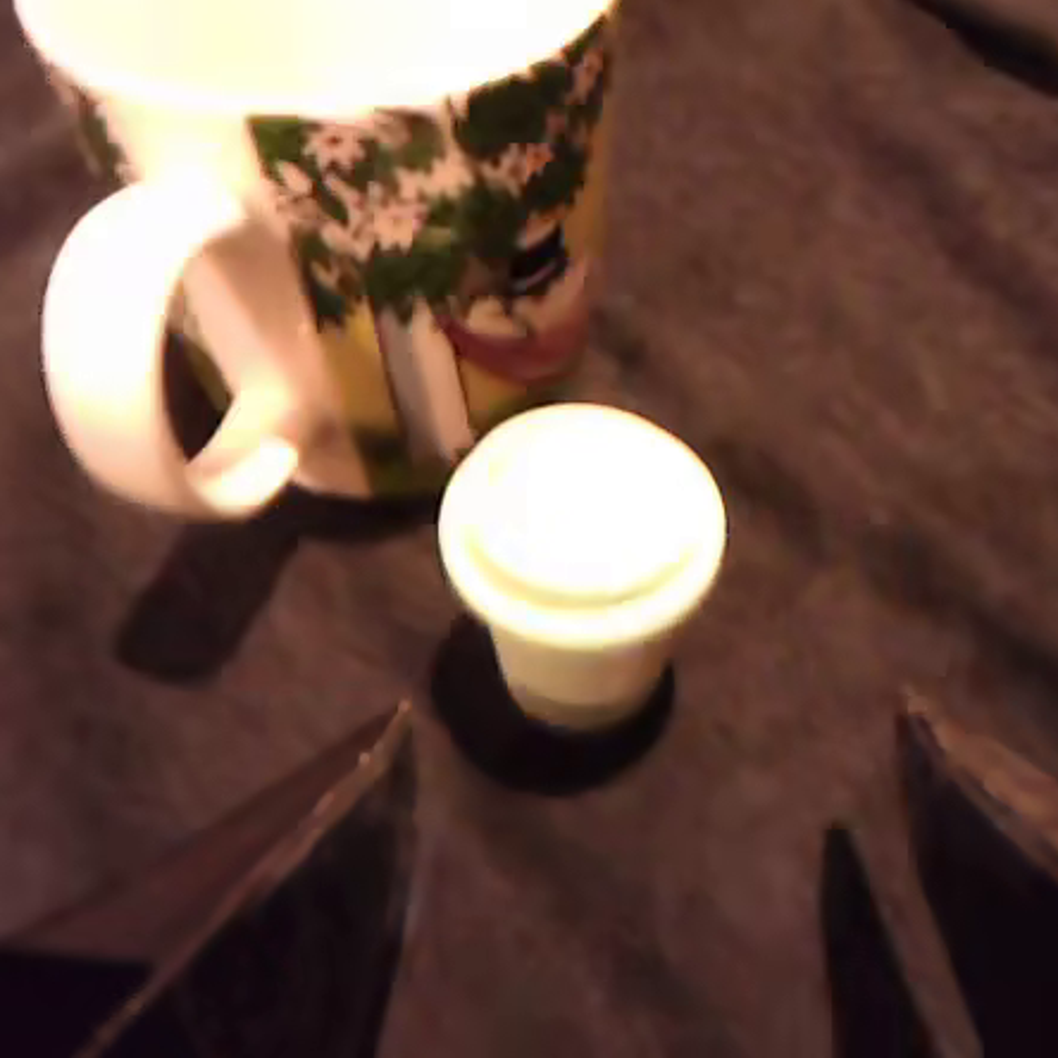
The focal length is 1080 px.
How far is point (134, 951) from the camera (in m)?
0.08
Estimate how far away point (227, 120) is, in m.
0.13
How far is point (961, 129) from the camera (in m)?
0.26
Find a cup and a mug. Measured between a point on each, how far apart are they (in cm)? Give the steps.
Cup: pixel (580, 520), depth: about 13.6 cm
Mug: pixel (341, 115), depth: about 13.0 cm
Gap in the image plane: about 5.7 cm
Depth gap = 13.6 - 13.0 = 0.6 cm
Straight-line distance = sqrt(gap in the image plane^2 + depth gap^2) = sqrt(5.7^2 + 0.6^2) = 5.7 cm
